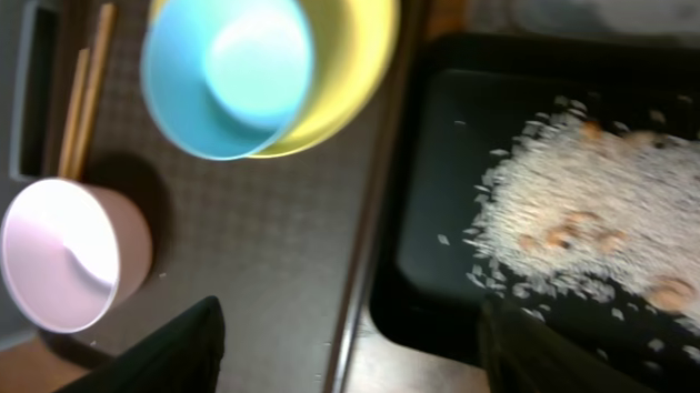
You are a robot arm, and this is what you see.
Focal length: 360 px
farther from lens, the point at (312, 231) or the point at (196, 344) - The point at (312, 231).
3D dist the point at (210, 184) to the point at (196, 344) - 23.0 centimeters.
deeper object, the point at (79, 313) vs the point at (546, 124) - The point at (79, 313).
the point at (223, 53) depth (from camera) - 27.3 centimeters.
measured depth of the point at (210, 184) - 28.9 centimeters.
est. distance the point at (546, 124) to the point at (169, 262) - 30.5 centimeters.
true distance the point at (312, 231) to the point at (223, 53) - 15.2 centimeters.
